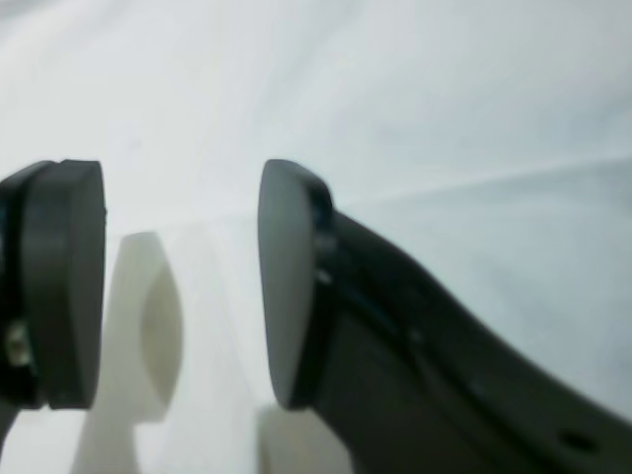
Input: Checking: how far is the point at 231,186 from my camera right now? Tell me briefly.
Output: 163 millimeters.
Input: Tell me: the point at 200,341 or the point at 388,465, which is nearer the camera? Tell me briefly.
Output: It's the point at 388,465.
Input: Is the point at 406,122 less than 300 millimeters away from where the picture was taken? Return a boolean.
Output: True
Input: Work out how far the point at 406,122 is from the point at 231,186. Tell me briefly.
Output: Around 50 millimeters.
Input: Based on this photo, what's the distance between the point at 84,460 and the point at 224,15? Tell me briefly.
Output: Just about 133 millimeters.
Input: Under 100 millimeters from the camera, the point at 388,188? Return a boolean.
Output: False
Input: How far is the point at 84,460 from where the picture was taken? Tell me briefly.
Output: The camera is 151 millimeters from the point at 84,460.
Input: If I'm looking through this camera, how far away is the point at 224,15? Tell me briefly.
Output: Roughly 172 millimeters.
